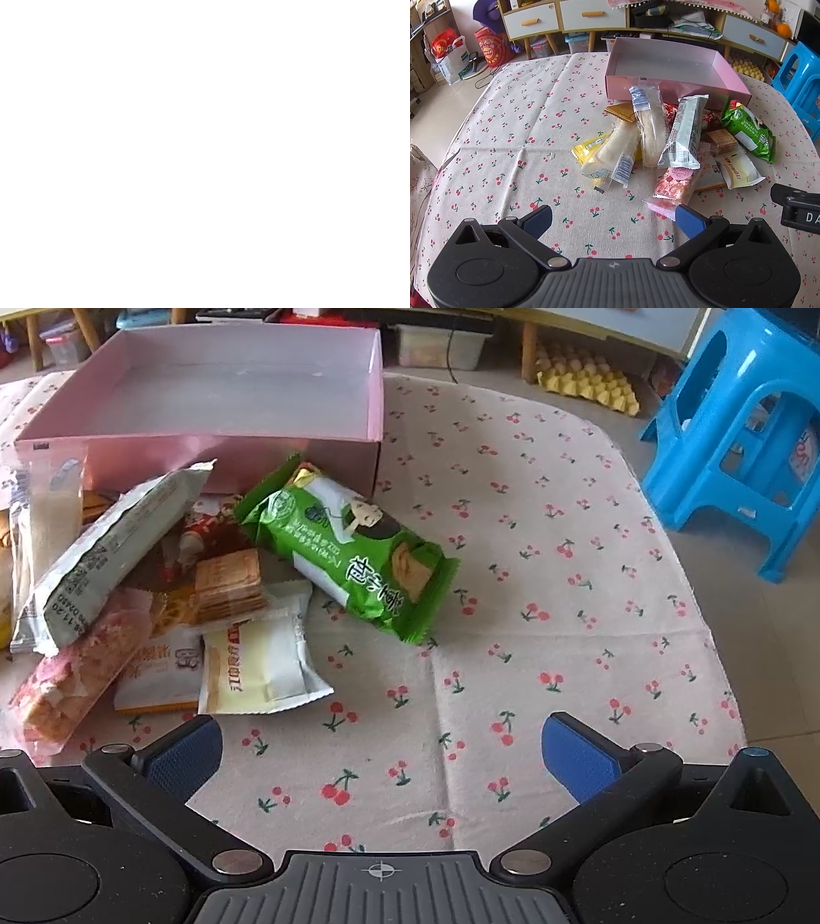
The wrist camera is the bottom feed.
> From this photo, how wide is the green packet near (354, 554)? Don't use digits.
Five centimetres
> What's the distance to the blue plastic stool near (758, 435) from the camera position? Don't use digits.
Eighty-six centimetres
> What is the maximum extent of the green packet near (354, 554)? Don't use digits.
Eleven centimetres
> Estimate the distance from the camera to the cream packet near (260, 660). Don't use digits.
Twenty-one centimetres
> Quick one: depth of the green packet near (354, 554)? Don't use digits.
Twenty-three centimetres
